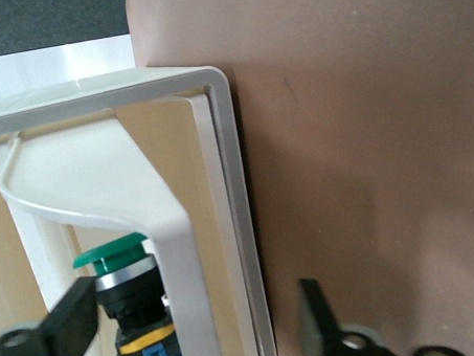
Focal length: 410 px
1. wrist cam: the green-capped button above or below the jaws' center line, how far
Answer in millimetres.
Looks like 16 millimeters up.
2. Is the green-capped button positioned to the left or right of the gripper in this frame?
Should be left.
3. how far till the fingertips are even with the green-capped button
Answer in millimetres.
18 millimeters from the fingertips.
